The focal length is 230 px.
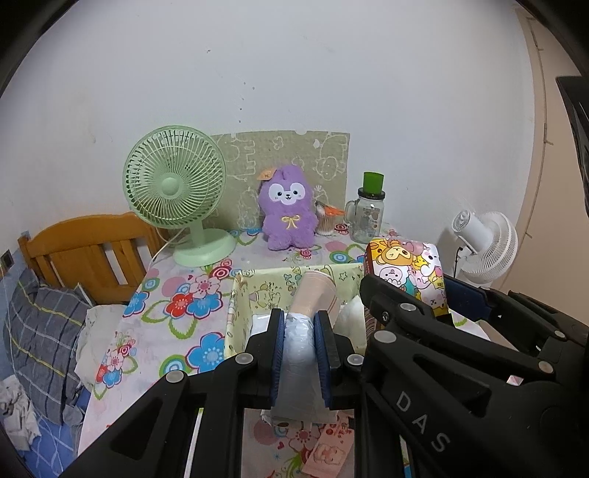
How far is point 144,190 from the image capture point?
351 millimetres

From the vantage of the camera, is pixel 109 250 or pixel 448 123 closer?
pixel 448 123

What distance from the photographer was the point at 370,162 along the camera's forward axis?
2.025 feet

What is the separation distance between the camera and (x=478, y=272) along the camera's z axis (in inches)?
24.03

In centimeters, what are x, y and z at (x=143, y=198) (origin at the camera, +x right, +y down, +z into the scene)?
(-30.3, -11.5, 36.2)

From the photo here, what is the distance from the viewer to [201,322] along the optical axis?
14.24 inches

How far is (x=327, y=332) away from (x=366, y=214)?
1.662 feet

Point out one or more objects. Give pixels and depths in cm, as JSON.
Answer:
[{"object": "green lid", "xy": [373, 183], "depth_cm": 51.2}, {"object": "pack", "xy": [405, 268], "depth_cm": 12.3}, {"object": "purple plush bunny", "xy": [287, 210], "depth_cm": 53.7}, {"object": "green desk fan", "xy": [173, 191], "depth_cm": 36.0}, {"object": "pale yellow fabric basket", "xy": [236, 294], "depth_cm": 28.8}, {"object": "cotton swab tub", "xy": [326, 221], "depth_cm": 60.7}]

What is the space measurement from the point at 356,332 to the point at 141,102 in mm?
746

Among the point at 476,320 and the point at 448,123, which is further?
the point at 448,123

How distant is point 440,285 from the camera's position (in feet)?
0.383

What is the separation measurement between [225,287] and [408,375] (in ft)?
1.435

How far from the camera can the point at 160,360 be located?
0.933 ft

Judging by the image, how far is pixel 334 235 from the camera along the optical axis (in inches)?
24.81

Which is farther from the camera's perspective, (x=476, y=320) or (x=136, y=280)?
(x=136, y=280)

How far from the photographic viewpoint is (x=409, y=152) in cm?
61.0

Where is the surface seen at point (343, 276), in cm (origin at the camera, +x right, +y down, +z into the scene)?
(7.2, 3.0, 34.4)

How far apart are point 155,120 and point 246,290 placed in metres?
0.544
